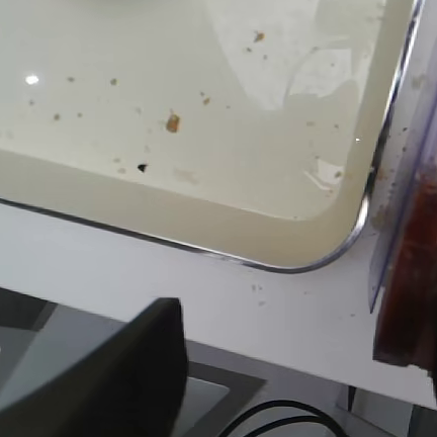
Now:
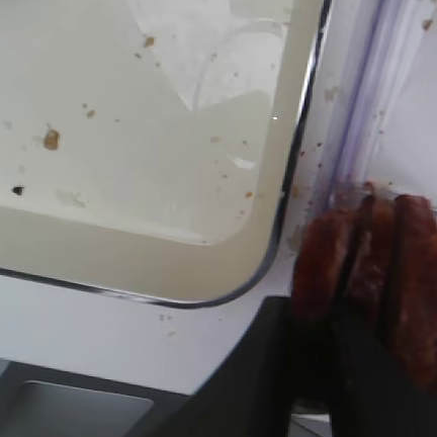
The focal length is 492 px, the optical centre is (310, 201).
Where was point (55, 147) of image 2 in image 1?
[175, 130]
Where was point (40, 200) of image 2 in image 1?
[160, 177]
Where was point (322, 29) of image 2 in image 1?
[414, 19]
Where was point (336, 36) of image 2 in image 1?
[425, 29]
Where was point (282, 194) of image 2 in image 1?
[372, 169]
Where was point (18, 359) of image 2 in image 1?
[129, 320]
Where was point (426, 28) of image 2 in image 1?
out of view
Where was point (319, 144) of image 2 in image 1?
[404, 128]
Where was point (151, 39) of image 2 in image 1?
[261, 35]
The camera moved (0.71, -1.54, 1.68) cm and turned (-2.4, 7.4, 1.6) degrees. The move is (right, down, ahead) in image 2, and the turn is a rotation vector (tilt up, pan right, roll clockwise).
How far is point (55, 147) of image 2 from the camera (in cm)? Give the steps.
In image 1: (175, 130)
Lens distortion: small
Without the rotation = (175, 130) rotated by (2.4, -7.4, -1.6) degrees = (100, 110)
Shift in x = 100 - 55 = 45 px
Pixels from centre = 100 - 310 = -210 px
Depth = (focal length · move right - pixels from centre · move ahead) / shift = (492 · 0.71 - (-210) · 1.68) / 45 = (349.32 - (-352.8)) / 45 = 702.12 / 45 = 15.6 cm
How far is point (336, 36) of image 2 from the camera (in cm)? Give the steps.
In image 1: (425, 29)
Lens distortion: small
Without the rotation = (425, 29) rotated by (2.4, -7.4, -1.6) degrees = (356, 7)
Shift in y = 7 - 36 = -29 px
Pixels from centre = 7 - 201 = -194 px
Depth = (focal length · move down - pixels from centre · move ahead) / shift = (492 · (-1.54) - (-194) · 1.68) / (-29) = (-757.68 - (-325.92)) / (-29) = -431.76 / (-29) = 14.9 cm
